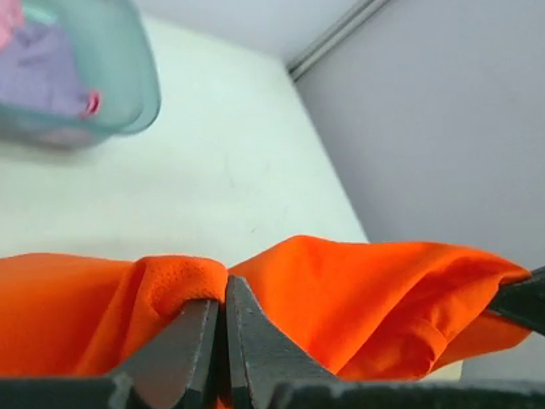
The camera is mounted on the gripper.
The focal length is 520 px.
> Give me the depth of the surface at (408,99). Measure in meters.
0.919 metres
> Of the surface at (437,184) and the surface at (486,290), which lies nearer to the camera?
The surface at (486,290)
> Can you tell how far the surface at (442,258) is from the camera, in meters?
0.358 metres
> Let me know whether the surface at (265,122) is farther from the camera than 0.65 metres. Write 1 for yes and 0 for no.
1
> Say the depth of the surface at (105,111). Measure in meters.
0.551 metres
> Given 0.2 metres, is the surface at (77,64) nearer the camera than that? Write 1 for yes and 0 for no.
0
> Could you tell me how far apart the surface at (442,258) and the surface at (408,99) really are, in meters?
0.613 metres
